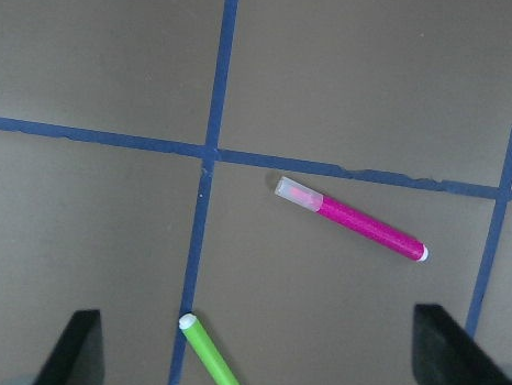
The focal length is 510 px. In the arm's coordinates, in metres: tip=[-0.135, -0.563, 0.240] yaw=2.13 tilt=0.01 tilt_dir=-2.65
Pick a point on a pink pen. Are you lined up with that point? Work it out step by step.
Pink pen: pixel (330, 208)
Going straight down, the gripper lands at: (232, 175)
Offset right in the picture ≈ 0.076 m
Offset up in the picture ≈ -0.025 m
Picture right, in the arm's axes = (cos(yaw), sin(yaw)) = (cos(2.13), sin(2.13)) = (-0.531, 0.848)
Picture up, in the arm's axes = (-sin(yaw), cos(yaw)) = (-0.848, -0.531)
Move = offset right · picture right + offset up · picture up = 0.076 · (-0.531, 0.848) + (-0.025) · (-0.848, -0.531) = (-0.019, 0.078) m
New position = tip + move = (-0.135, -0.563) + (-0.019, 0.078) = (-0.154, -0.485) m
Length of the move = √((-0.019)² + 0.078²) = 0.080 m
Lined up (within 0.02 m)? 0.080 ≥ 0.02, so no
